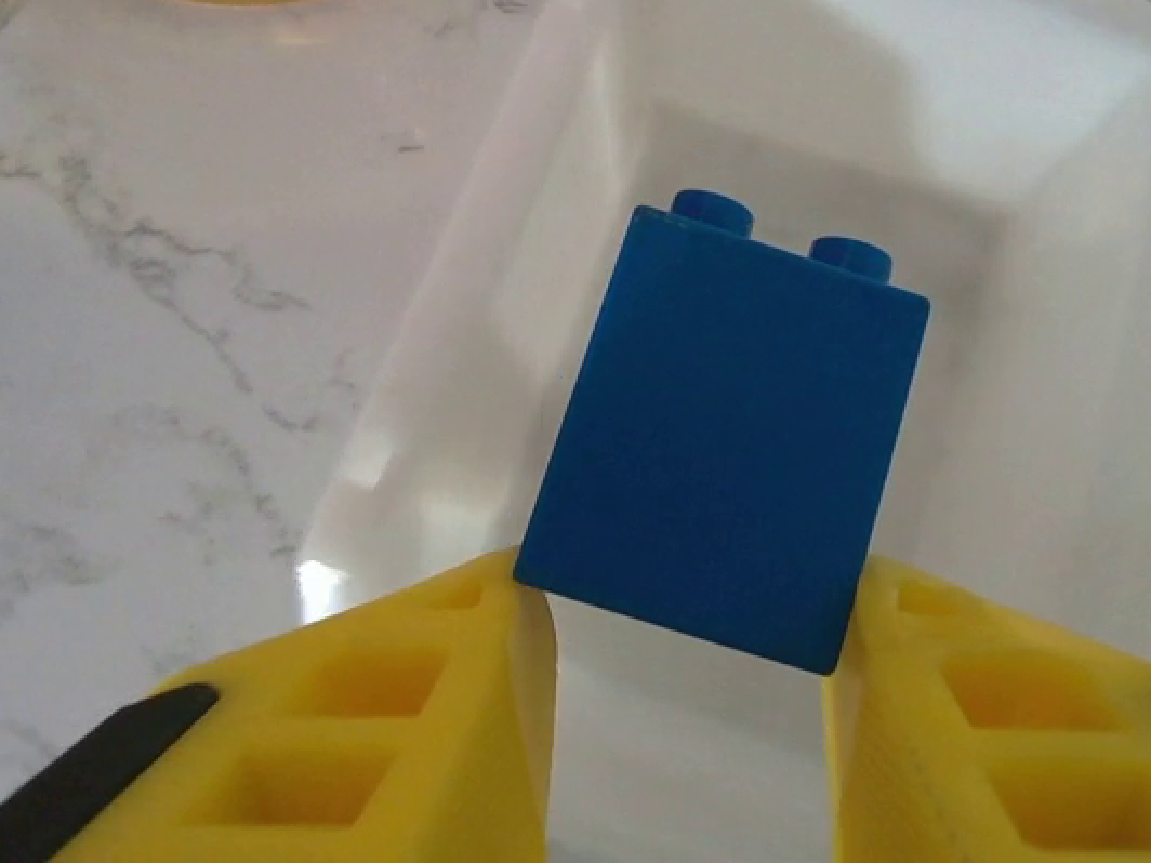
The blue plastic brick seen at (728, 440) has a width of 0.032 meters.
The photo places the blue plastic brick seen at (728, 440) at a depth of 0.083 meters.
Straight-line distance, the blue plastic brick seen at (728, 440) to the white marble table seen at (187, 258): 0.194 meters.
